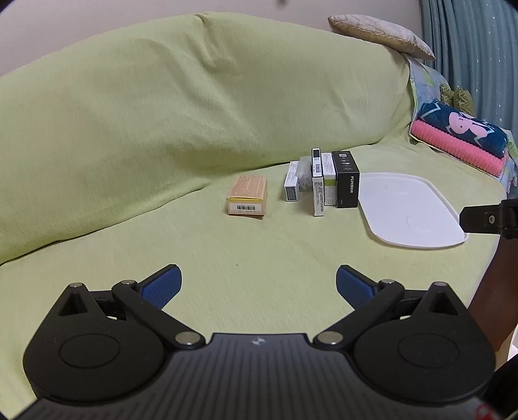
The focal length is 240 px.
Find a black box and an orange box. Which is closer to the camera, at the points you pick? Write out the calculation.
Black box: at (348, 172), depth ≈ 43.1 cm
Orange box: at (247, 196), depth ≈ 47.9 cm
Comparison: 43.1 < 47.9
Closer to the camera: black box
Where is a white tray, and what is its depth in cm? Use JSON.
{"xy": [405, 210], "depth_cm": 43.7}
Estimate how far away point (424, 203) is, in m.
0.455
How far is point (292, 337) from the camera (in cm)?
6.2
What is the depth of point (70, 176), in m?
0.386
